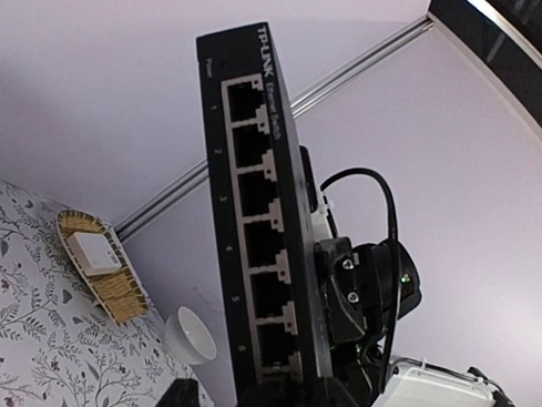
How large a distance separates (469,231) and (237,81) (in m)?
0.778

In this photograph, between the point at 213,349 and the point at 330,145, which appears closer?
the point at 213,349

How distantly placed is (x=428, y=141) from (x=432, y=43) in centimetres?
28.4

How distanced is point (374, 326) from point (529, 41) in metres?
2.191

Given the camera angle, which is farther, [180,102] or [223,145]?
[180,102]

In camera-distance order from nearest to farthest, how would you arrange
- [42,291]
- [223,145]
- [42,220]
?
[223,145]
[42,291]
[42,220]

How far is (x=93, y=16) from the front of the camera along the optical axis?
0.372m

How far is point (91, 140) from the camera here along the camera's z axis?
552 mm

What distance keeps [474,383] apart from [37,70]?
2.130 feet

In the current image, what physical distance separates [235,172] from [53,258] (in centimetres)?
51.6

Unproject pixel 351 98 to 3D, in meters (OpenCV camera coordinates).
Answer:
(0.192, -0.248, 0.858)

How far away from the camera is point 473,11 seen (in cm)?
213.2

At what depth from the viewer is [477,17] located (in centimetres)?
213.1

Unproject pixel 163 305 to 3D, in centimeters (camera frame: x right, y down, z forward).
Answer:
(-24.0, 22.9, 80.3)

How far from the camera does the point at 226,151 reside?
0.109 metres

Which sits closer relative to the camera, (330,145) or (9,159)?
(9,159)

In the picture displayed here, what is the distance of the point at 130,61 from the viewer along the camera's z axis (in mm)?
470

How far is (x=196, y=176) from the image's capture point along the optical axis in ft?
2.758

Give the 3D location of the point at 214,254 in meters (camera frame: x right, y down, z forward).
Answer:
(-0.123, 0.112, 0.816)

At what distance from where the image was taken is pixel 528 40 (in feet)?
5.386

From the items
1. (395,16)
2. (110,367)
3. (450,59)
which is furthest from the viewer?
(450,59)

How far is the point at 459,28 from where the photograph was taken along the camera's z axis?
88.77 inches

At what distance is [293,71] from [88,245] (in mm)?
513
